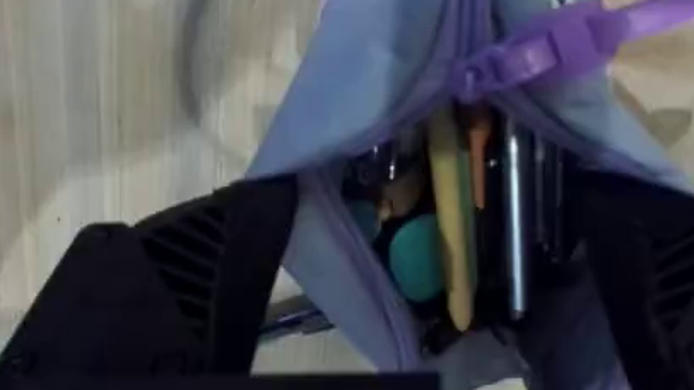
By my estimate, the spot at 151,79 is 10.8 in from the camera.
Weighing the spot at 405,291 against the spot at 414,137 for camera distance, the nearer is the spot at 414,137.
Measured from the camera, the spot at 541,183 sits behind the spot at 679,5 by 2.0 in.
